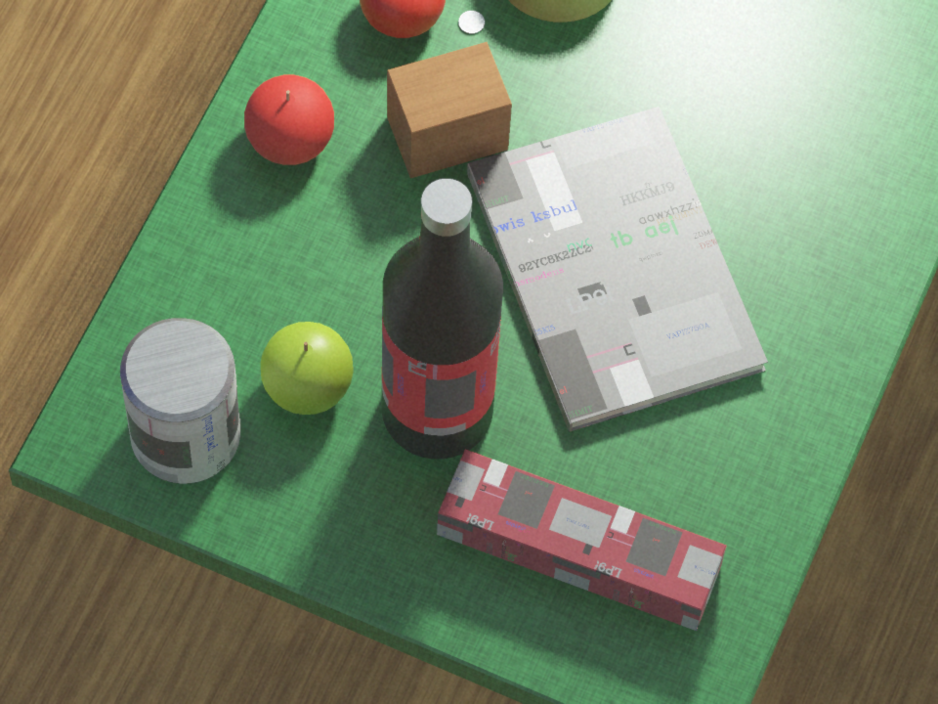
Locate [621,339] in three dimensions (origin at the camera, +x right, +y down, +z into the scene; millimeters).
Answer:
(104, -8, 2266)

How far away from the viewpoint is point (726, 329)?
2272mm

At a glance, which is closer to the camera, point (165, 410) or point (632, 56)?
point (165, 410)

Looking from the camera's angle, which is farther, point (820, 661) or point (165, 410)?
point (820, 661)

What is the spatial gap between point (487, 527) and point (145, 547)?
744 mm

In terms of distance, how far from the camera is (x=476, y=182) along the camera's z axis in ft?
7.597

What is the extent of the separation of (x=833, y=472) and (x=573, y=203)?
0.859 feet

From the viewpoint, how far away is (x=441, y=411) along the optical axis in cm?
216.9

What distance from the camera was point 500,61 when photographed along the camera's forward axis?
7.787 feet

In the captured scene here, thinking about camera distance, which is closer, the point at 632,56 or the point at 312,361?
the point at 312,361

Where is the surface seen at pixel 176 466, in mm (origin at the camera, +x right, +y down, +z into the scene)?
(-193, 76, 2198)

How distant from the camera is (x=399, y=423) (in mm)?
2213

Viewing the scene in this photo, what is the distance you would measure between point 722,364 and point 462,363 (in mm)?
233

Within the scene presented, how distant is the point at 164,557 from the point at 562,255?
2.283ft

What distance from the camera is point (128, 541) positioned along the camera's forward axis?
286.3 centimetres

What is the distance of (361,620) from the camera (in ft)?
7.192

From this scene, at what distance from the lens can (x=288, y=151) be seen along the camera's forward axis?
2294mm
